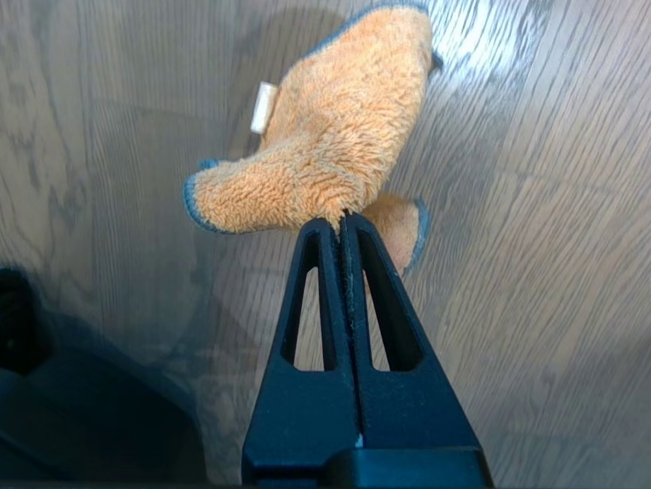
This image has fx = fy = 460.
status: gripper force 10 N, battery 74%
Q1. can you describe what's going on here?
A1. a black gripper with its two fingers together is pinching or touching a fuzzy orange cloth with blue edging. the cloth is over a wood-grain surface, and there's a dark object at the lower left.

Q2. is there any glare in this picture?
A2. yes, there's a bright patch of reflected light near the top, right of centre.

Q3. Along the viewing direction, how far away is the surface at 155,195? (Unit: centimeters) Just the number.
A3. 47.9

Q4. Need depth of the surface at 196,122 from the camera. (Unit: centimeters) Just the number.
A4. 44.8

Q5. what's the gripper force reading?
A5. 10 N

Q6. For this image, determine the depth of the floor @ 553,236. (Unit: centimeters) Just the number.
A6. 51.3

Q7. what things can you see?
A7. an orange cloth with blue trim and a white tag, a black two-fingered gripper, a wood-grain surface and something dark in the lower left corner.

